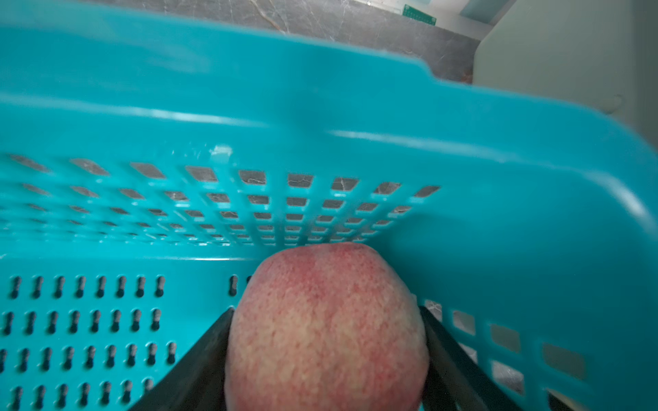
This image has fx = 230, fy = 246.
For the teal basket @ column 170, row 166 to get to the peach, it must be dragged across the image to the right.
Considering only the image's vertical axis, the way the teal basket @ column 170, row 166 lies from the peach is up.
